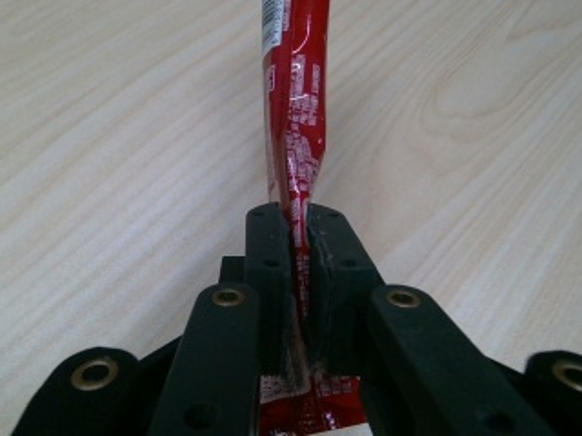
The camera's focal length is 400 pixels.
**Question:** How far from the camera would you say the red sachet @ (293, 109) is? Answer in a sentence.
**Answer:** The distance from the camera to the red sachet @ (293, 109) is 10.7 cm.

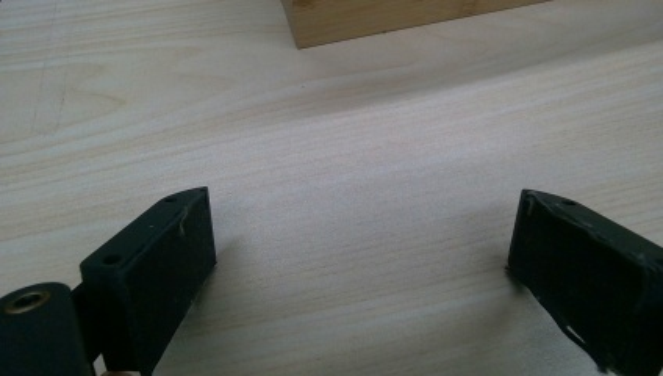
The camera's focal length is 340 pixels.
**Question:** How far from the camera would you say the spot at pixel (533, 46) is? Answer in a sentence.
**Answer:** The distance from the camera to the spot at pixel (533, 46) is 13.8 cm.

